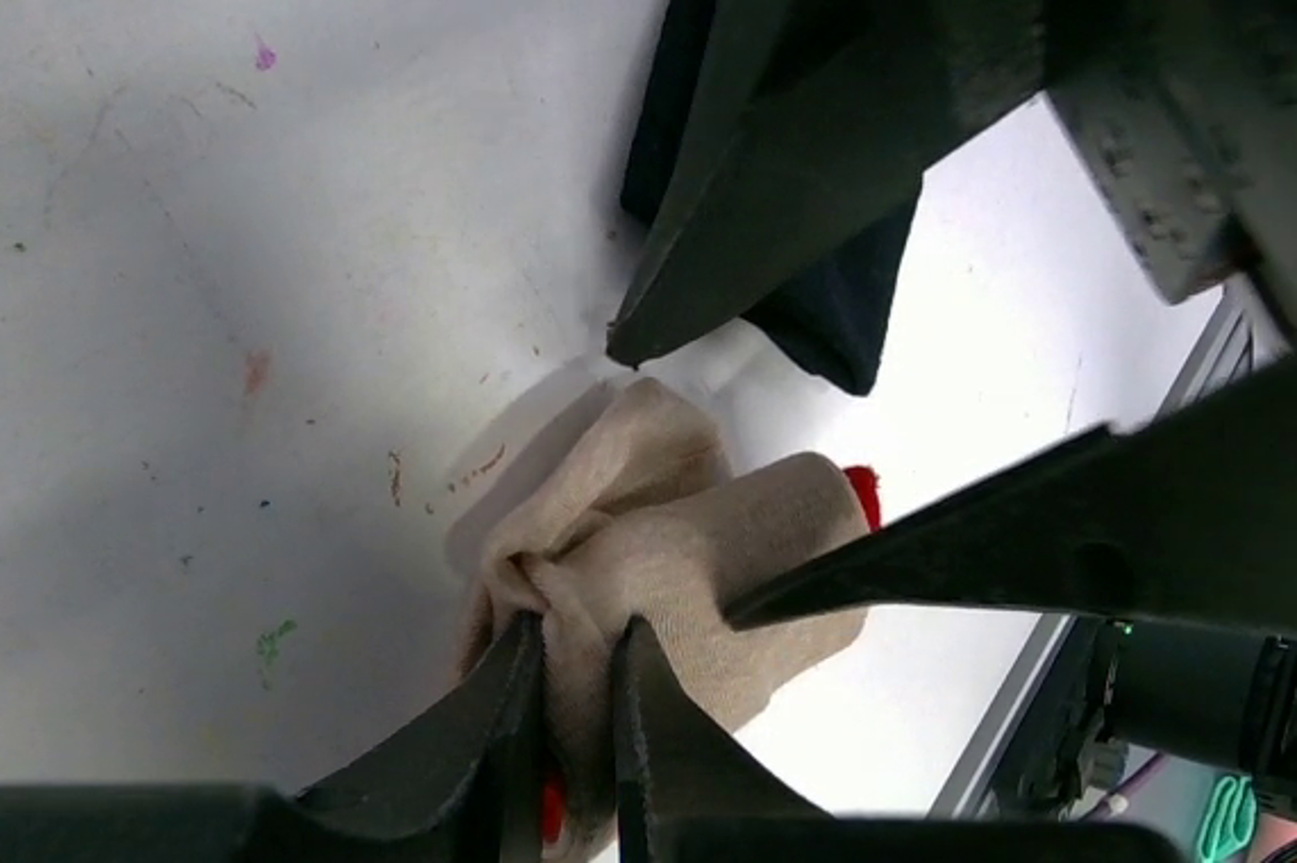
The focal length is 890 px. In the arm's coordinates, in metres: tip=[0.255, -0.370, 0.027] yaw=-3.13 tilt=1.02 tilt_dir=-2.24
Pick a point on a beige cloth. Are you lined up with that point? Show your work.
Beige cloth: pixel (637, 528)
Going straight down, the gripper lands at: (514, 613)
Gap right in the picture ≈ 0.007 m
Gap up in the picture ≈ 0.018 m
Picture right, in the arm's axes = (cos(yaw), sin(yaw)) = (cos(-3.13), sin(-3.13)) = (-1.000, -0.012)
Picture up, in the arm's axes = (-sin(yaw), cos(yaw)) = (0.012, -1.000)
Move = gap right × picture right + gap up × picture up = 0.007 × (-1.000, -0.012) + 0.018 × (0.012, -1.000) = (-0.007, -0.018) m
Target = tip + move = (0.255, -0.370) + (-0.007, -0.018) = (0.248, -0.388) m
Length of the move = √((-0.007)² + (-0.018)²) = 0.019 m
Lined up (within 0.02 m)? 0.019 < 0.02, so yes
